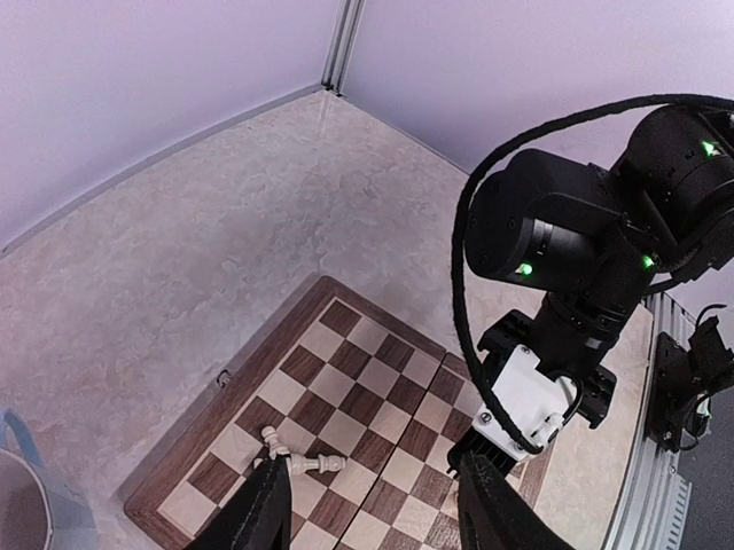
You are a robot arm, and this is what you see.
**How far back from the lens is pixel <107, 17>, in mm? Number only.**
313

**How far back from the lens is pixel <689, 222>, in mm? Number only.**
153

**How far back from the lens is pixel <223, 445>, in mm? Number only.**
280

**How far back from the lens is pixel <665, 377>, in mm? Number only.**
449

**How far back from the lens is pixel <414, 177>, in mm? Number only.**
591

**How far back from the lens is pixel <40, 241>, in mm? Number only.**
359

